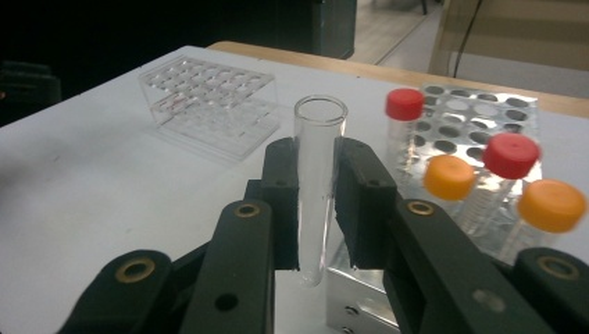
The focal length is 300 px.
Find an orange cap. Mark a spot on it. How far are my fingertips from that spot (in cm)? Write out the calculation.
Where the fingertips would meet: at (318, 184), depth ≈ 11.2 cm
Orange cap: at (550, 205), depth ≈ 11.7 cm
Forward = object depth − fingertip depth = 11.7 − 11.2 = 0.5 cm
Right of the fingertips ≈ 9.1 cm
Down from the fingertips ≈ 0.8 cm
Total distance = √(forward² + right² + down²) = √(0.5² + 9.1² + 0.8²) = 9.1 cm
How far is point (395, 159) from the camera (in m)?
0.194
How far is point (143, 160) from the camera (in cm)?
36.3
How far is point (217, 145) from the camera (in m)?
0.369
